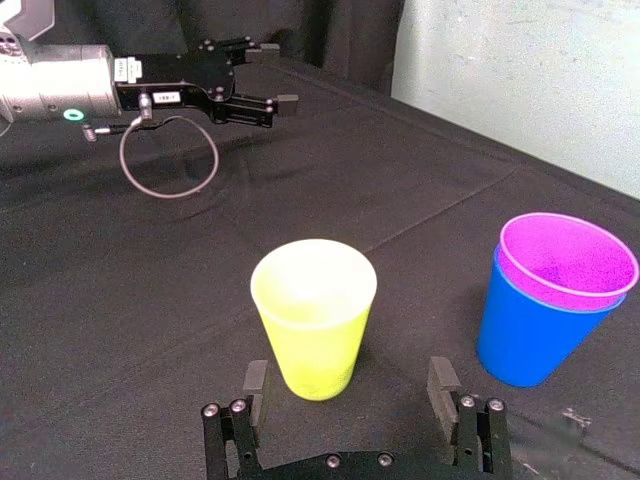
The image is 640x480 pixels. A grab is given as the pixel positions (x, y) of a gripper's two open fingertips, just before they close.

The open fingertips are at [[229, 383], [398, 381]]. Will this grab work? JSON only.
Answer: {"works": false, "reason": "slips"}

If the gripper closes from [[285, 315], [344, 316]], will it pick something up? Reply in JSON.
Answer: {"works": false, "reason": "too_narrow"}

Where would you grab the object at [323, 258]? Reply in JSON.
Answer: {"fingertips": [[239, 319], [390, 312]]}

